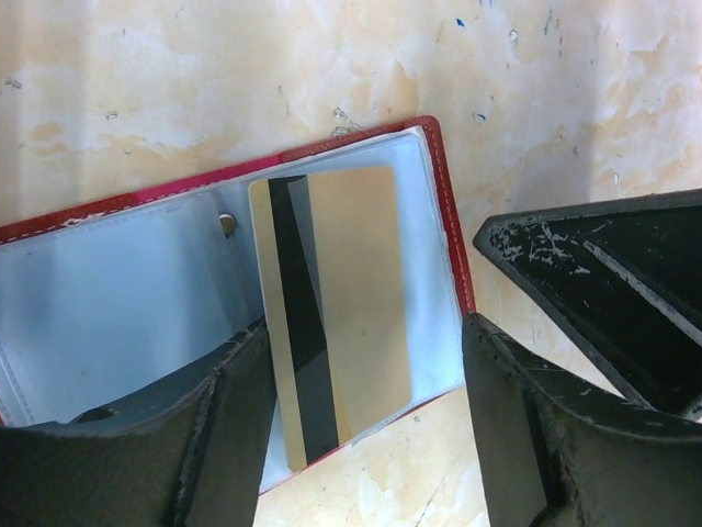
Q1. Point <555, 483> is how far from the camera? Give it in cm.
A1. 7.3 cm

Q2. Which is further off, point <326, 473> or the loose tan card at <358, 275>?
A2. Point <326, 473>

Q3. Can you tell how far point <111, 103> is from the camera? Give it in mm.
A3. 131 mm

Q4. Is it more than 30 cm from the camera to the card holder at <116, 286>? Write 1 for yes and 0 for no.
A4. 0

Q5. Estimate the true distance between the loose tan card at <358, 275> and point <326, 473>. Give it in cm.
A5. 7.8 cm

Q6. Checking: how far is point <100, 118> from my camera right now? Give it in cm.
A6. 13.0 cm

